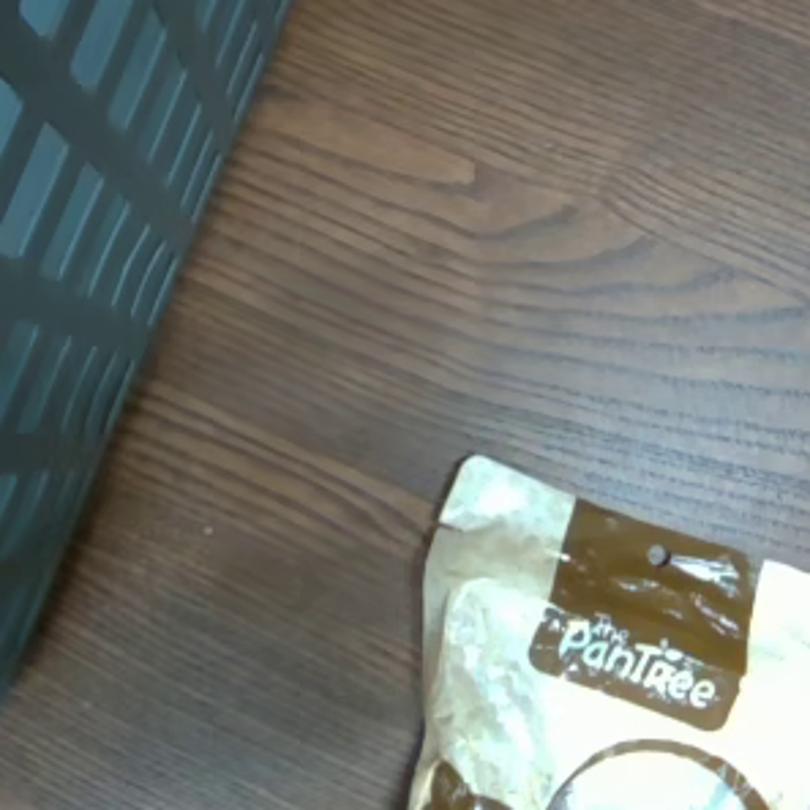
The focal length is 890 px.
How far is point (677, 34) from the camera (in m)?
0.33
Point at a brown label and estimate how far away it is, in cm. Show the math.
Position in the image: (645, 631)
Endpoints: (555, 587), (744, 647)
Size in the image = √((744 − 555)² + (647 − 587)²) = 198 px
Real size ≈ 6.9 cm
Distance = focal length × real size / size in the image = 890 × 6.9 / 198 = 31.0 cm
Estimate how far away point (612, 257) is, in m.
0.33
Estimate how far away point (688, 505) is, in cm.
32.1
